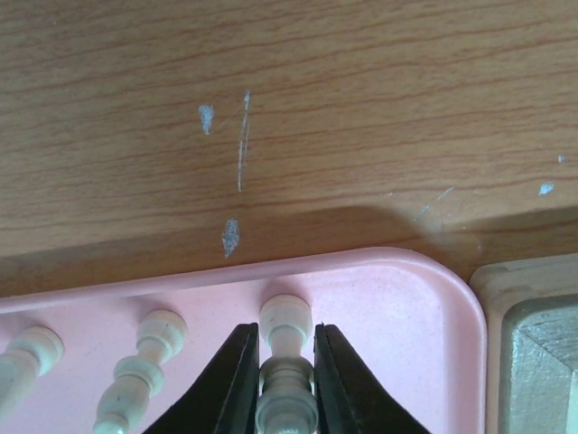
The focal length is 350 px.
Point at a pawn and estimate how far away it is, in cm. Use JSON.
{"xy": [161, 334], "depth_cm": 11.6}
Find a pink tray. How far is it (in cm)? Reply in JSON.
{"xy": [406, 312], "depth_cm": 12.1}
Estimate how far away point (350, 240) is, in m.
0.116
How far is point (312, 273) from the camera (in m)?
0.117
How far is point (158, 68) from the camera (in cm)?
10.1
